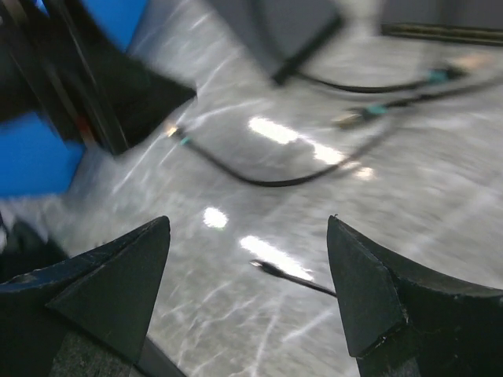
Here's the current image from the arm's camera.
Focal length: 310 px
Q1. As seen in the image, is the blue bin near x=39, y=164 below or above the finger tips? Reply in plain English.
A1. The blue bin near x=39, y=164 appears above the finger tips in the image.

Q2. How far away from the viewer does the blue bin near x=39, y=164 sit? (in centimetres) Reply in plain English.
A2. 40.0cm, roughly.

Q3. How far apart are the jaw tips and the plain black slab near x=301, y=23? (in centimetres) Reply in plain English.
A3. My estimate: 24.7cm.

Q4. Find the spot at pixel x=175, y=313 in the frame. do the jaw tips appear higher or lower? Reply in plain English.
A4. In the frame, the jaw tips appear higher than the spot at pixel x=175, y=313.

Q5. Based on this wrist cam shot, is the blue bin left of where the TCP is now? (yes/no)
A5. yes

